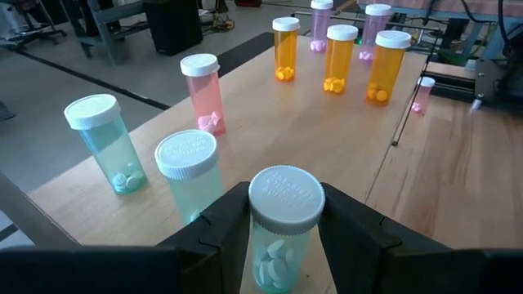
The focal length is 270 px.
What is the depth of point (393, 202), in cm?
34.4
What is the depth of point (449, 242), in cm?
29.8
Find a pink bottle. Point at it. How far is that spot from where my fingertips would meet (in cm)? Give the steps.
Where the fingertips would meet: at (287, 195), depth ≈ 11.0 cm
Pink bottle: at (198, 64), depth ≈ 18.6 cm
Ahead = object depth − fingertip depth = 18.6 − 11.0 = 7.6 cm
Right of the fingertips ≈ -5.5 cm
Down from the fingertips ≈ -7.8 cm
Straight-line distance = √(ahead² + right² + down²) = √(7.6² + (-5.5)² + (-7.8)²) = 12.2 cm
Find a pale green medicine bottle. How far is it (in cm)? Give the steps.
Position in the image: (185, 153)
Edges: (169, 183), (217, 161)
Size in pixels = √((217 − 169)² + (183 − 161)²) = 53 px
Real size ≈ 2.2 cm
Distance from the camera = focal length × real size ÷ size in pixels = 270 × 2.2 ÷ 53 = 11.2 cm
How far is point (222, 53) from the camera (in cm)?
293.7
